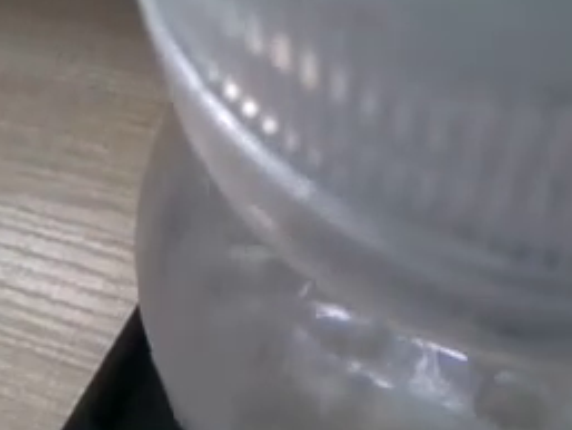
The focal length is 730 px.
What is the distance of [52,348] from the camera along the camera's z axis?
0.232 m

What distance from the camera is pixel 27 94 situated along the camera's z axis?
0.275m

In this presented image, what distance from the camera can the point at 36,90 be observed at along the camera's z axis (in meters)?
0.276

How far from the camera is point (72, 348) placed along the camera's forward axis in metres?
0.231

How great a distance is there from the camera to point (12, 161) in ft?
0.864

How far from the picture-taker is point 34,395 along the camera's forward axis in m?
0.226

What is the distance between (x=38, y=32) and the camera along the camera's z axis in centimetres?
28.8
